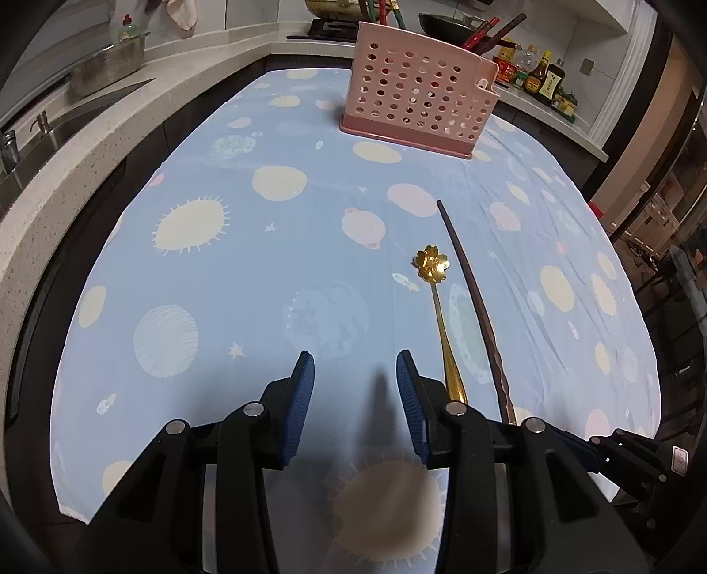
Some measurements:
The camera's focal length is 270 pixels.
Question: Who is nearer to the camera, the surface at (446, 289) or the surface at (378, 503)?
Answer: surface at (378, 503)

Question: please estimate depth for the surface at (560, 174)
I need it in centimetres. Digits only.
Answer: 41.4

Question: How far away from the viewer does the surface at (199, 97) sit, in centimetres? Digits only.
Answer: 30.5

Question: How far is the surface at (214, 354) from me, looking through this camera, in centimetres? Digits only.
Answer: 13.5

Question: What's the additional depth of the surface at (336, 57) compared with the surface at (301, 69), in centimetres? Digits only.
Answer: 12.8

